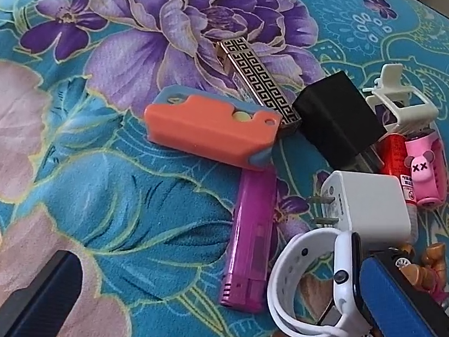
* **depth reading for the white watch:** 15.7 cm
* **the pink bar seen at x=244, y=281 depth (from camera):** 14.2 cm
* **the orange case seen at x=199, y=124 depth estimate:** 16.8 cm
